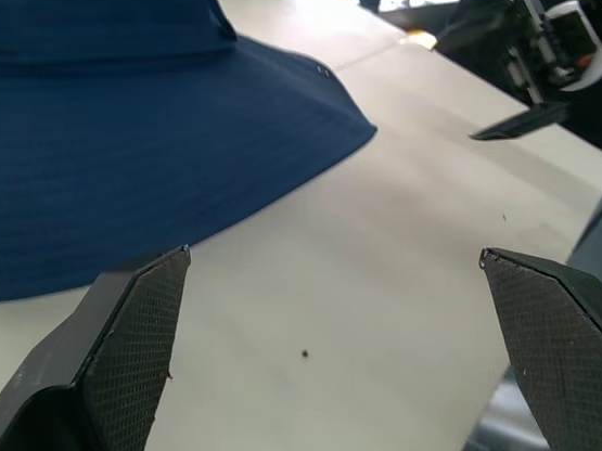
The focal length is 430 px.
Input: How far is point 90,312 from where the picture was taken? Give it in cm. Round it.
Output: 7 cm.
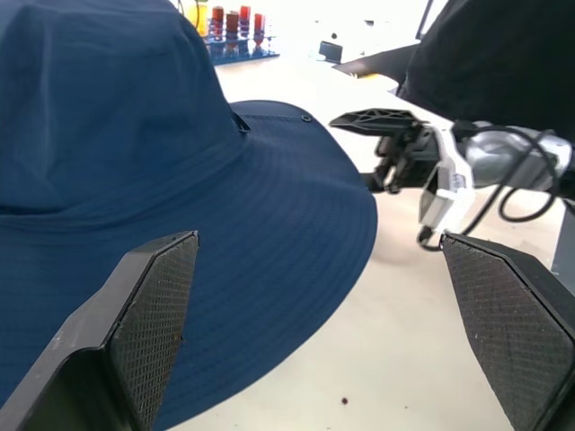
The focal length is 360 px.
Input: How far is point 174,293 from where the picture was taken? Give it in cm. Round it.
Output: 8 cm.
